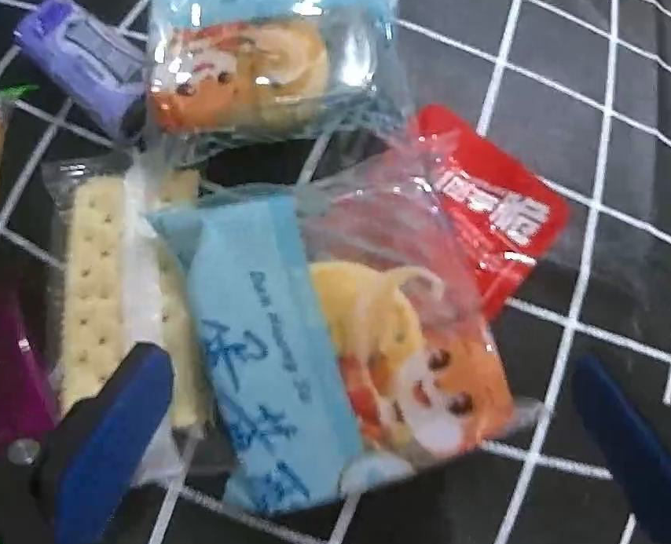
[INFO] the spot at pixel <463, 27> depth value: 17.3 cm
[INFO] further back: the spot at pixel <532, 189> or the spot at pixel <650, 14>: the spot at pixel <650, 14>
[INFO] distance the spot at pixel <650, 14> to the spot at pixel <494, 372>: 21.4 cm
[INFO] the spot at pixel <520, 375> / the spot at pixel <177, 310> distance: 10.4 cm
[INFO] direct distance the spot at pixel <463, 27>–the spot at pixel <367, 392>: 14.9 cm
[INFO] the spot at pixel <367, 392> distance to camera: 10.8 cm
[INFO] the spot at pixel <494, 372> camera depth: 10.6 cm
